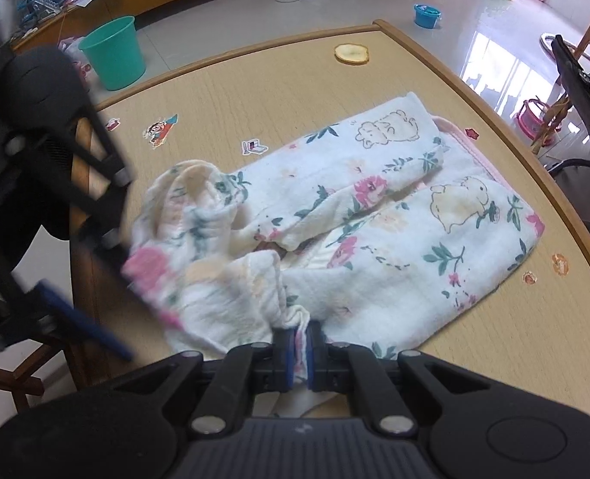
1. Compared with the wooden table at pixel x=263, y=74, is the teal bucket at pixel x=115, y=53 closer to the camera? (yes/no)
no
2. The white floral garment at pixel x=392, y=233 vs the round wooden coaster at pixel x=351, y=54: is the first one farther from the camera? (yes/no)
no
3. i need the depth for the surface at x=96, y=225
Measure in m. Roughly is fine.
0.12
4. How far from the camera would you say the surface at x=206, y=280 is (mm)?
130
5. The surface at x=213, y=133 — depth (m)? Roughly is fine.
0.26
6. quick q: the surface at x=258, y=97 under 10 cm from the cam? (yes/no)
no
